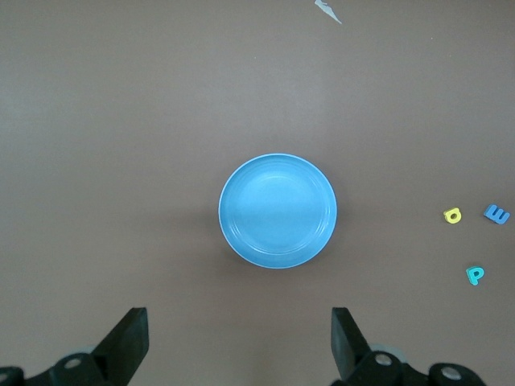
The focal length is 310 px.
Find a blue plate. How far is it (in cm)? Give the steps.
Location: (278, 201)
Edge pixels: (219, 211), (336, 211)
Size in the image = 336 − 219 = 117 px
True size ≈ 19.6 cm
Distance = focal length × true size / size in the image = 310 × 19.6 / 117 = 51.9 cm
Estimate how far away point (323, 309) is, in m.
0.57
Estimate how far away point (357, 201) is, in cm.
54.1
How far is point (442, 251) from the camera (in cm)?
55.2
